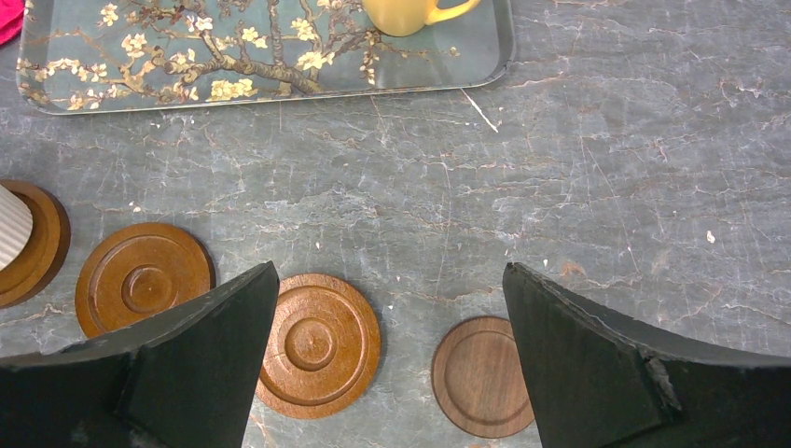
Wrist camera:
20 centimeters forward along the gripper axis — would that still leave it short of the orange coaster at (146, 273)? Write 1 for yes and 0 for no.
0
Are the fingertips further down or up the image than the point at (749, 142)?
The fingertips are further down in the image.
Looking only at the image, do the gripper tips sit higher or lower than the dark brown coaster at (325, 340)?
The gripper tips are higher in the image.
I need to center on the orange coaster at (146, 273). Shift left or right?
Left!
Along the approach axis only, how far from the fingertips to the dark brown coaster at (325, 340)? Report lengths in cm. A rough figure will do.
5 centimeters from the fingertips.
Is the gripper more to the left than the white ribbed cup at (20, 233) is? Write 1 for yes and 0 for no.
0
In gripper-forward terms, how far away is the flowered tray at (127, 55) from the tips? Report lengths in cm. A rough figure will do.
Close to 28 centimeters.
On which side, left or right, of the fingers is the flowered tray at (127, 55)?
It's left for the flowered tray at (127, 55).
